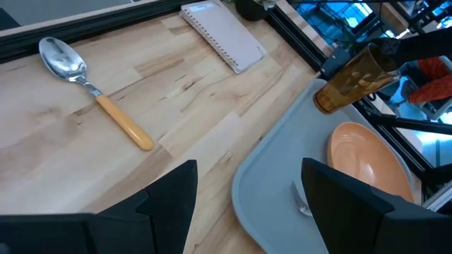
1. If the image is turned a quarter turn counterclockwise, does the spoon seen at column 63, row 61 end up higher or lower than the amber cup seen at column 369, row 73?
lower
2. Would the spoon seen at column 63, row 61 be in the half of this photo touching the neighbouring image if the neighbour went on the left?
yes
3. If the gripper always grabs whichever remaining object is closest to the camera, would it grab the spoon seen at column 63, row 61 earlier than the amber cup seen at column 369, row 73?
yes
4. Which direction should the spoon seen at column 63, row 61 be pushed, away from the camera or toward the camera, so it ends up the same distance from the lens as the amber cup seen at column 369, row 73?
away from the camera
